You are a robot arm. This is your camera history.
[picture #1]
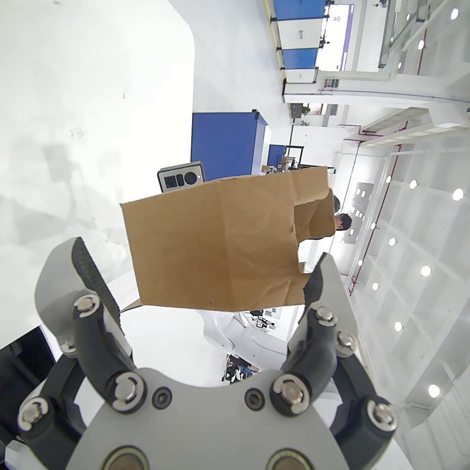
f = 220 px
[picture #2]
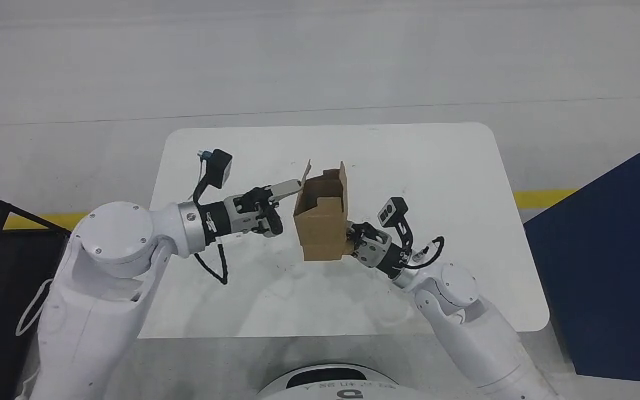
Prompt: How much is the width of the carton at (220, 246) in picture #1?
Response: about 3 inches

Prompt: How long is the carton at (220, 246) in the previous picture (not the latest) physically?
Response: about 6 inches

